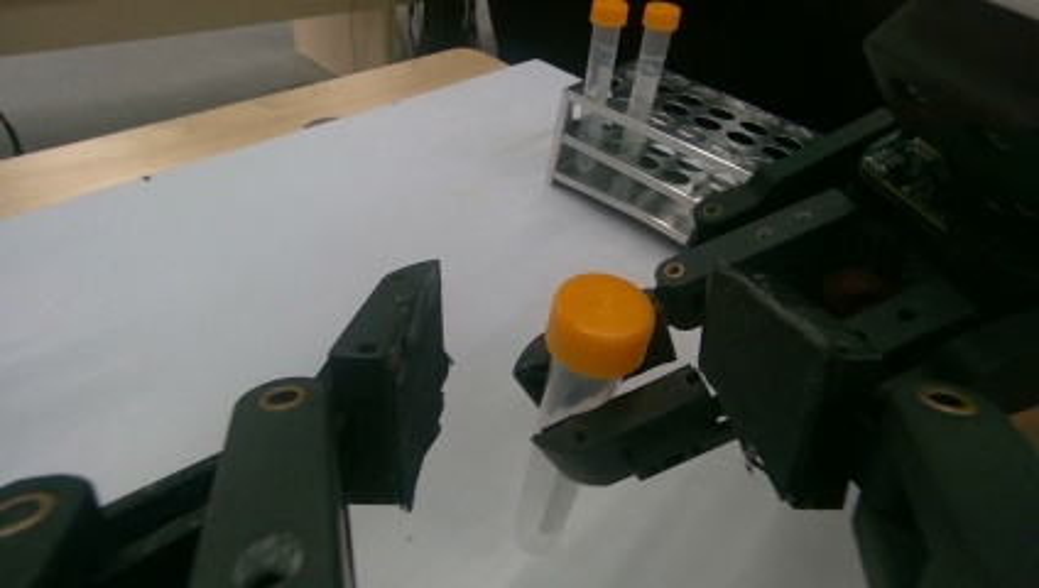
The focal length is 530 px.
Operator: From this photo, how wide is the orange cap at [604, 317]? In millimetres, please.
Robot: 20
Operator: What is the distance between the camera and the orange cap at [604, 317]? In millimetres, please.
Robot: 106
